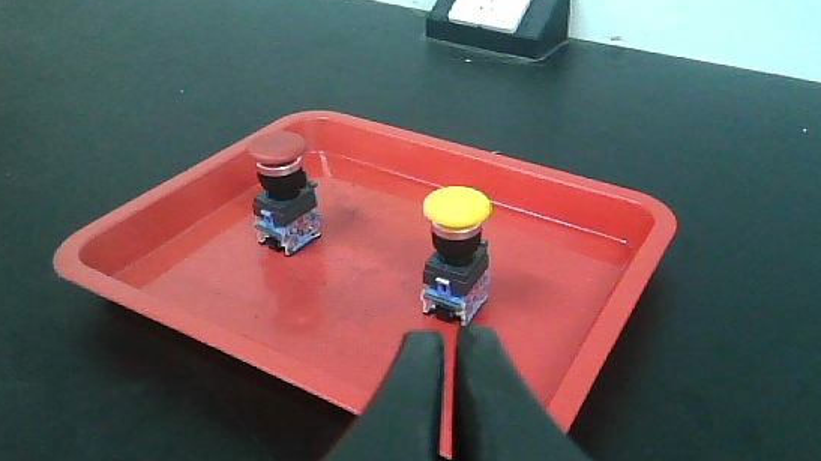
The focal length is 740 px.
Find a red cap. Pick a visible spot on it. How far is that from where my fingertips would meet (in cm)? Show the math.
Where the fingertips would meet: pixel (445, 384), depth ≈ 12.0 cm
Red cap: pixel (276, 147), depth ≈ 47.6 cm
Ahead = object depth − fingertip depth = 47.6 − 12.0 = 35.6 cm
Right of the fingertips ≈ -10.8 cm
Down from the fingertips ≈ -6.3 cm
Total distance = √(ahead² + right² + down²) = √(35.6² + (-10.8)² + (-6.3)²) = 37.7 cm
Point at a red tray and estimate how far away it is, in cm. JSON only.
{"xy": [320, 319], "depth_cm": 44.9}
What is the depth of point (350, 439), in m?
0.084
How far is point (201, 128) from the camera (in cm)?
67.6
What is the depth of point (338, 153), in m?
0.623
